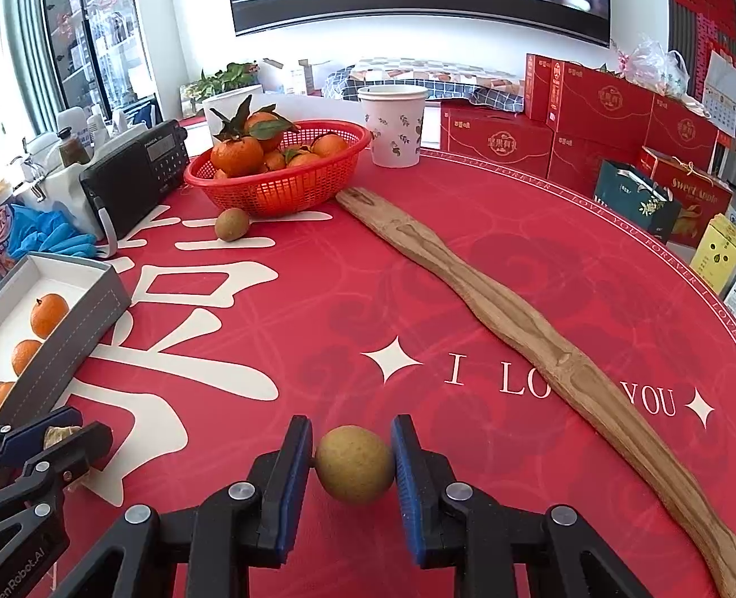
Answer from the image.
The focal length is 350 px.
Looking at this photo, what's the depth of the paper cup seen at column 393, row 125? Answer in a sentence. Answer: I'd say 31.5 centimetres.
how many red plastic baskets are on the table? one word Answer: One
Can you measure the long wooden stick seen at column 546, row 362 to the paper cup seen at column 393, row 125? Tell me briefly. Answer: Somewhere around 26.6 centimetres.
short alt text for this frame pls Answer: Gripper holding round fruit above red table
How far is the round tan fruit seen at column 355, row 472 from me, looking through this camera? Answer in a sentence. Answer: The camera is 9.4 centimetres from the round tan fruit seen at column 355, row 472.
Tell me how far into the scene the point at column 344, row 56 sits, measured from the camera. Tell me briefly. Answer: Depth: 146.9 centimetres.
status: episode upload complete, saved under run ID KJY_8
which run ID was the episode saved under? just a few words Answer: Run ID KJY_8
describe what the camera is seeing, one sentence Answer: A black gripper holds a round brown fruit over a red tablecloth with white lettering, with a long wooden stick, a basket of oranges, a cup and several boxes around it.
